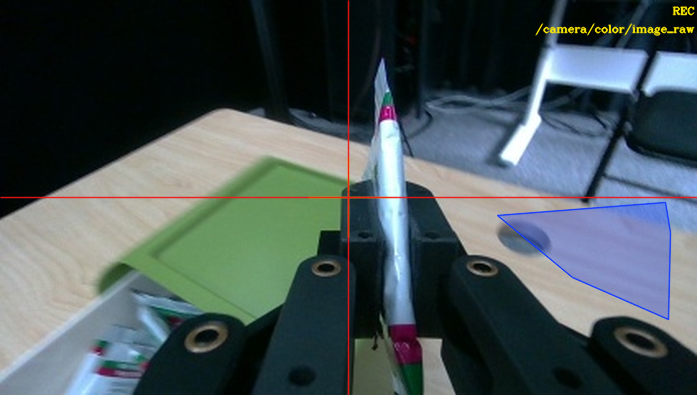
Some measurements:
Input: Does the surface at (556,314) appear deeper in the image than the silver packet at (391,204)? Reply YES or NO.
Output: YES
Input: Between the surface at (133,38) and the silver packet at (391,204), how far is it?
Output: 43.7 inches
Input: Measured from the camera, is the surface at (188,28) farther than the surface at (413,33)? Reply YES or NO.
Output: NO
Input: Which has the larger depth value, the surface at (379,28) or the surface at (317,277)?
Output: the surface at (379,28)
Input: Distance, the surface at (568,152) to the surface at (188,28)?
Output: 61.0 inches
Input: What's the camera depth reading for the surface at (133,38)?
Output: 37.0 inches
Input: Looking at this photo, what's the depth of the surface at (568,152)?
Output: 60.7 inches
